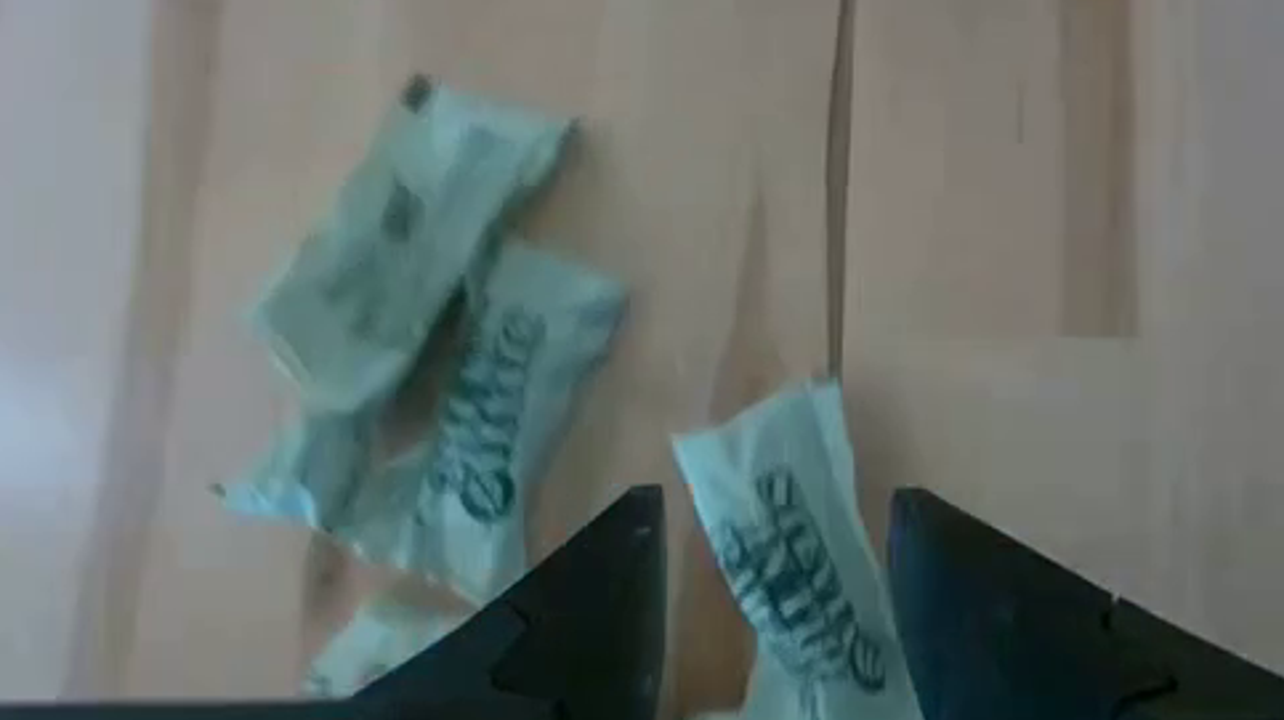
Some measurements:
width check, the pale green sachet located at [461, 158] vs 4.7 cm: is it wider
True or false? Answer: False
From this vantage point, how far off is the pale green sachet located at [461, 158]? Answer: Roughly 14.6 cm from the viewpoint.
